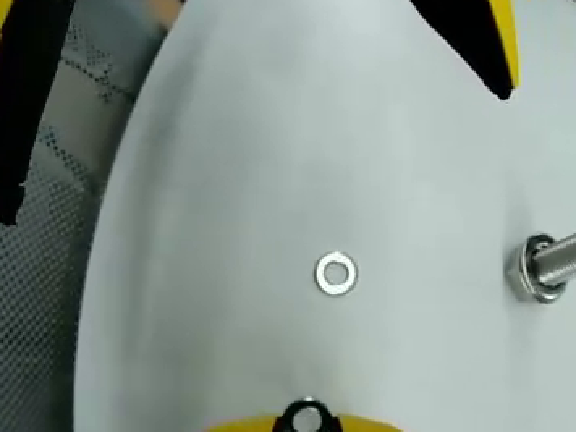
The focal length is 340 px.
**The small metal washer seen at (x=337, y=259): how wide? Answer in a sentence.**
The span of the small metal washer seen at (x=337, y=259) from edge to edge is 18 millimeters.

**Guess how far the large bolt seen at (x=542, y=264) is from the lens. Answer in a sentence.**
Along the camera's viewing axis, the large bolt seen at (x=542, y=264) is 133 millimeters out.

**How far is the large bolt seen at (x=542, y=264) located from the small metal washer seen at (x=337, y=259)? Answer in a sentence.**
The distance of the large bolt seen at (x=542, y=264) from the small metal washer seen at (x=337, y=259) is about 102 millimeters.

